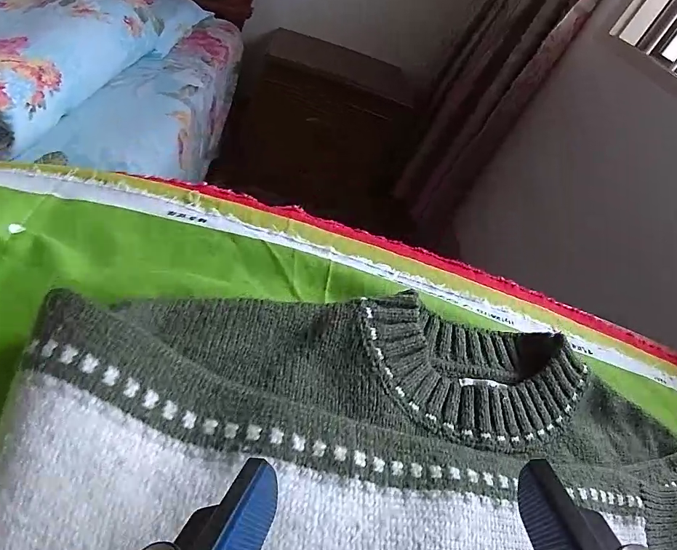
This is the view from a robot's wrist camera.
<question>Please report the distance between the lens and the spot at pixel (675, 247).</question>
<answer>61.8 cm from the camera.</answer>
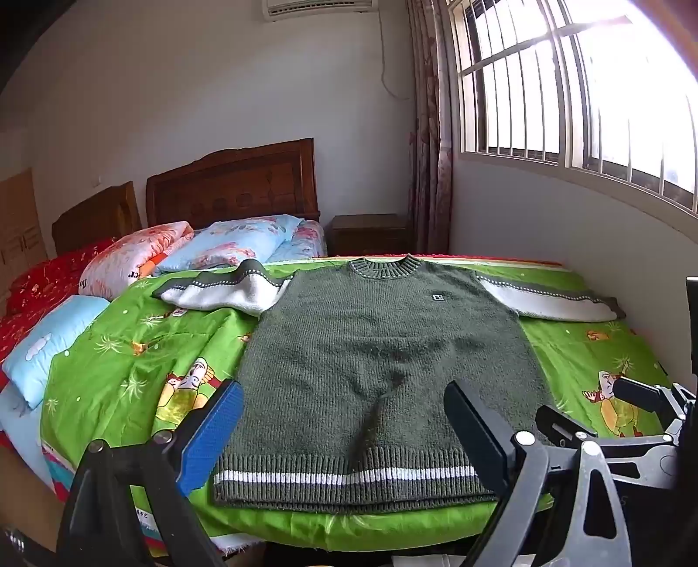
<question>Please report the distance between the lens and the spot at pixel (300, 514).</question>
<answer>16.0 cm from the camera.</answer>
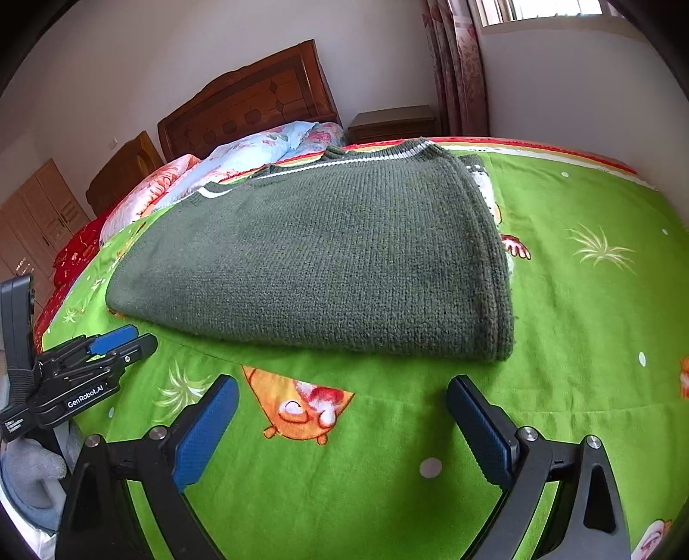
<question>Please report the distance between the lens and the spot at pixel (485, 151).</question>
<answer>24.4 cm from the camera.</answer>
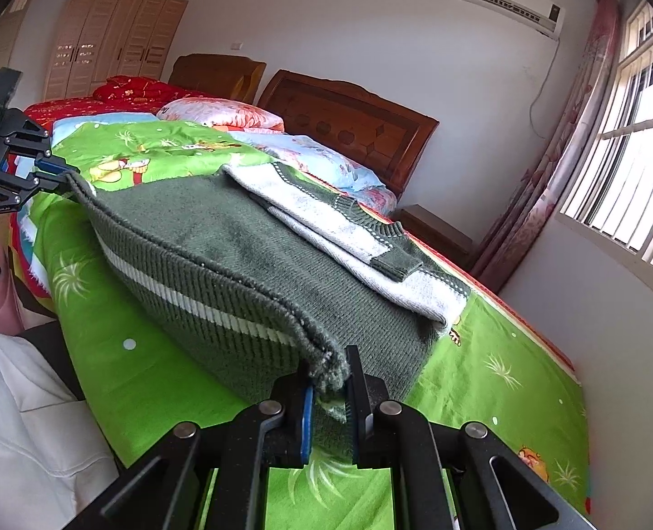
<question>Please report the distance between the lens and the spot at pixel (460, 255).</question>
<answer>141.7 cm from the camera.</answer>
